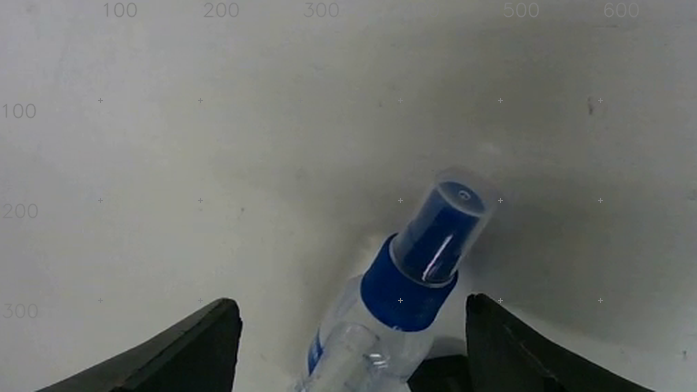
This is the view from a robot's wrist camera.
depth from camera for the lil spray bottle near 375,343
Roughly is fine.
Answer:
The camera is 149mm from the lil spray bottle near 375,343.
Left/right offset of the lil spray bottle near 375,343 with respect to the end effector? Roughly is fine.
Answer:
Just about 6mm to the right.
